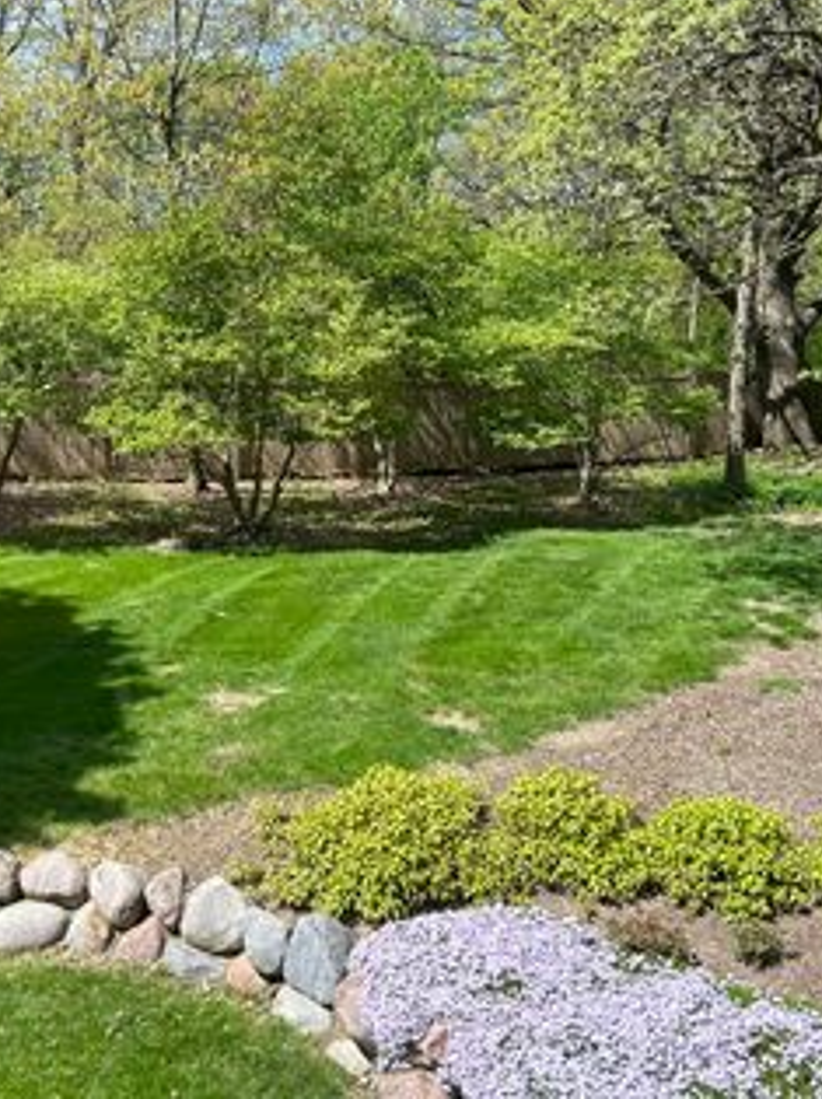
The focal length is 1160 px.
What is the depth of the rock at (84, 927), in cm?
576.6
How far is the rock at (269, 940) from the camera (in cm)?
548.0
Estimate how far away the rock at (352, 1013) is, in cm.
511.3
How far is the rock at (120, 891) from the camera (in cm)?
582.0
